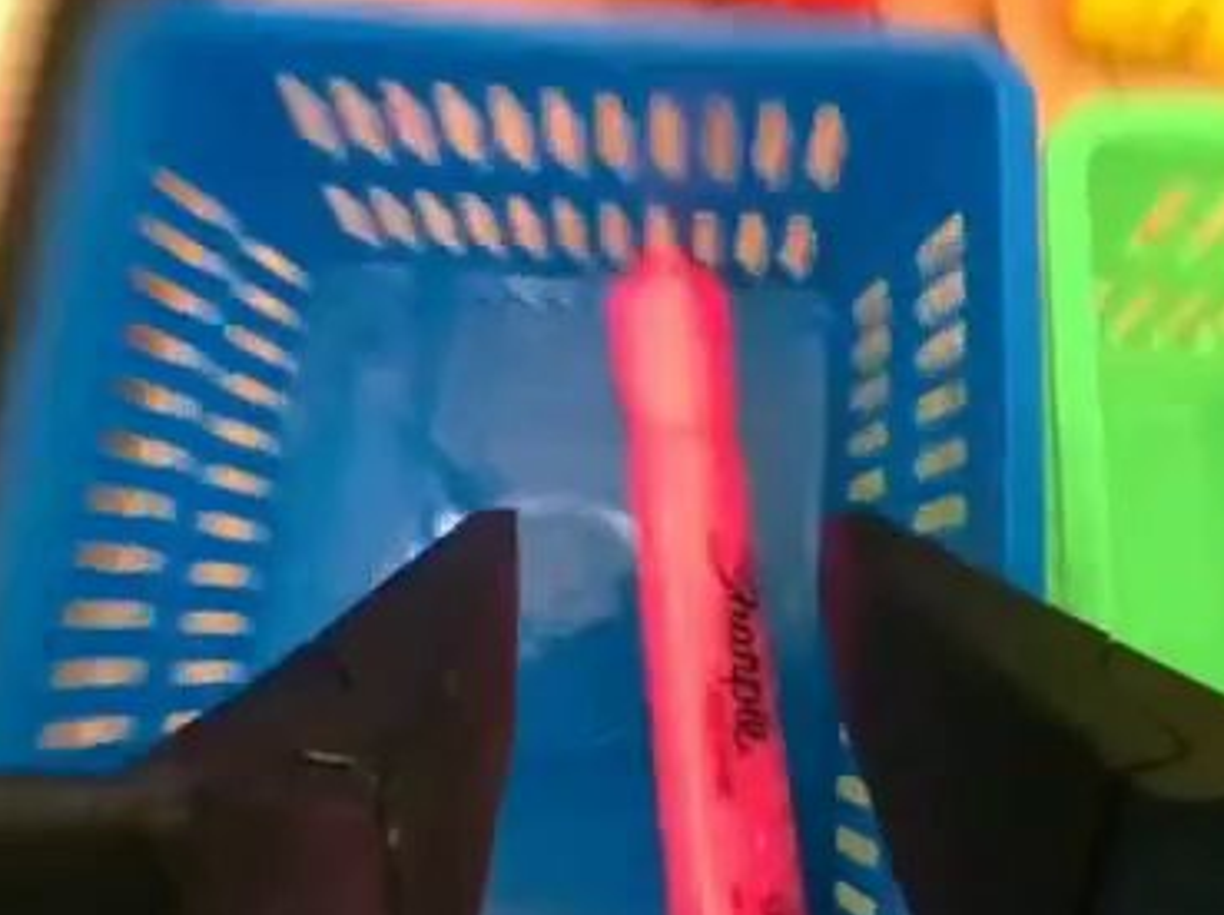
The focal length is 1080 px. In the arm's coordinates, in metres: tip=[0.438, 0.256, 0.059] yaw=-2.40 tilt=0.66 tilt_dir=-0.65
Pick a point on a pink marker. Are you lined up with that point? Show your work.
Pink marker: at (681, 565)
Where the gripper would land if lowered straight down: (696, 600)
Offset right in the picture ≈ -0.002 m
Offset up in the picture ≈ 0.005 m
Picture right, in the arm's axes = (cos(yaw), sin(yaw)) = (cos(-2.40), sin(-2.40)) = (-0.737, -0.675)
Picture up, in the arm's axes = (-sin(yaw), cos(yaw)) = (0.675, -0.737)
Move = offset right * picture right + offset up * picture up = -0.002 * (-0.737, -0.675) + 0.005 * (0.675, -0.737) = (0.005, -0.002) m
Target = tip + move = (0.438, 0.256) + (0.005, -0.002) = (0.443, 0.254) m
Length of the move = sqrt(0.005^2 + (-0.002)^2) = 0.005 m
Lined up (within 0.02 m)? 0.005 < 0.02, so yes
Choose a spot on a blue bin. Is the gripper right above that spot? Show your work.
Blue bin: at (180, 435)
Where the gripper would land if lowered straight down: (696, 600)
Offset right in the picture ≈ -0.070 m
Offset up in the picture ≈ 0.022 m
Picture right, in the arm's axes = (cos(yaw), sin(yaw)) = (cos(-2.40), sin(-2.40)) = (-0.737, -0.675)
Picture up, in the arm's axes = (-sin(yaw), cos(yaw)) = (0.675, -0.737)
Move = offset right * picture right + offset up * picture up = -0.070 * (-0.737, -0.675) + 0.022 * (0.675, -0.737) = (0.066, 0.031) m
Target = tip + move = (0.438, 0.256) + (0.066, 0.031) = (0.504, 0.287) m
Length of the move = sqrt(0.066^2 + 0.031^2) = 0.073 m
Lined up (within 0.02 m)? 0.073 >= 0.02, so no
